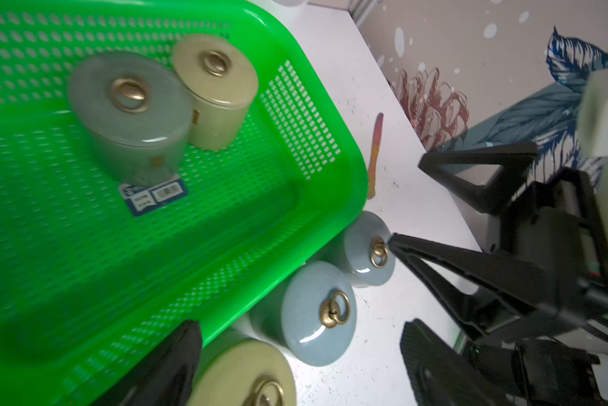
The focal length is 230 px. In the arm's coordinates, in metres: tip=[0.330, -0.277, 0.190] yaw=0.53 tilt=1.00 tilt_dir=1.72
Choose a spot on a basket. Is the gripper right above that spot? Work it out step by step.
Basket: at (95, 277)
Going straight down, the gripper lands at: (215, 318)
Error right in the image ≈ -0.105 m
Error up in the image ≈ 0.031 m
Image right, in the arm's axes = (cos(yaw), sin(yaw)) = (cos(0.53), sin(0.53)) = (0.863, 0.506)
Image up, in the arm's axes = (-sin(yaw), cos(yaw)) = (-0.506, 0.863)
Move = error right * image right + error up * image up = -0.105 * (0.863, 0.506) + 0.031 * (-0.506, 0.863) = (-0.106, -0.026) m
New position = tip + move = (0.330, -0.277) + (-0.106, -0.026) = (0.224, -0.303) m
Length of the move = sqrt((-0.106)^2 + (-0.026)^2) = 0.109 m
Lined up (within 0.02 m)? 0.109 >= 0.02, so no
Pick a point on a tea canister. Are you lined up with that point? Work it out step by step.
Tea canister: at (129, 98)
Going straight down, the gripper lands at: (215, 318)
Error right in the image ≈ -0.102 m
Error up in the image ≈ 0.139 m
Image right, in the arm's axes = (cos(yaw), sin(yaw)) = (cos(0.53), sin(0.53)) = (0.863, 0.506)
Image up, in the arm's axes = (-sin(yaw), cos(yaw)) = (-0.506, 0.863)
Move = error right * image right + error up * image up = -0.102 * (0.863, 0.506) + 0.139 * (-0.506, 0.863) = (-0.158, 0.068) m
New position = tip + move = (0.330, -0.277) + (-0.158, 0.068) = (0.172, -0.209) m
Length of the move = sqrt((-0.158)^2 + 0.068^2) = 0.172 m
Lined up (within 0.02 m)? 0.172 >= 0.02, so no
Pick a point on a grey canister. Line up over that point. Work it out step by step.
Grey canister: at (305, 315)
Going straight down, the gripper lands at: (215, 318)
Error right in the image ≈ 0.052 m
Error up in the image ≈ 0.003 m
Image right, in the arm's axes = (cos(yaw), sin(yaw)) = (cos(0.53), sin(0.53)) = (0.863, 0.506)
Image up, in the arm's axes = (-sin(yaw), cos(yaw)) = (-0.506, 0.863)
Move = error right * image right + error up * image up = 0.052 * (0.863, 0.506) + 0.003 * (-0.506, 0.863) = (0.043, 0.029) m
New position = tip + move = (0.330, -0.277) + (0.043, 0.029) = (0.373, -0.248) m
Length of the move = sqrt(0.043^2 + 0.029^2) = 0.052 m
Lined up before moving (within 0.02 m)? 0.052 >= 0.02, so no
